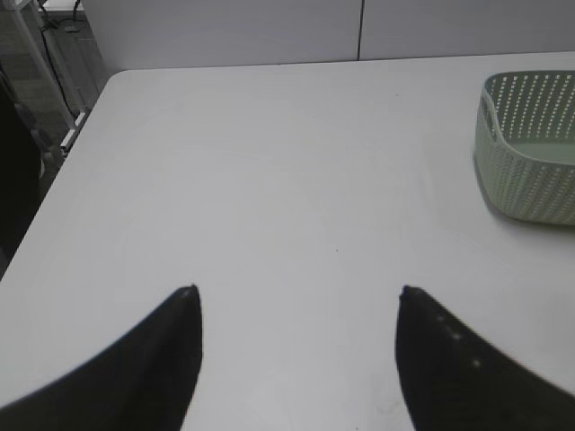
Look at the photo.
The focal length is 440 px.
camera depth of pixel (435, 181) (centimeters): 49.0
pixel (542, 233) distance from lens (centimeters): 43.2
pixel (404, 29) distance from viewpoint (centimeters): 66.5
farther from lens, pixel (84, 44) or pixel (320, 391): pixel (84, 44)
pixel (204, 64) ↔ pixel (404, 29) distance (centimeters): 31.4
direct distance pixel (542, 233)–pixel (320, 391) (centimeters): 26.6
